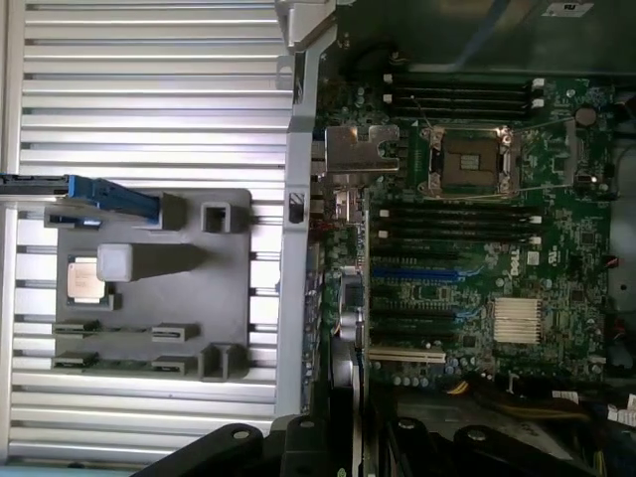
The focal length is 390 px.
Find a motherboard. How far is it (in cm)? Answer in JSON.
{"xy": [478, 228], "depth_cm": 39.5}
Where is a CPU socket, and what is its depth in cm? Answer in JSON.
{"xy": [471, 159], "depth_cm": 39.7}
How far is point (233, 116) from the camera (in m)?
0.434
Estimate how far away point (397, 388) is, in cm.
39.5
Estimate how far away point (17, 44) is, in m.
0.453
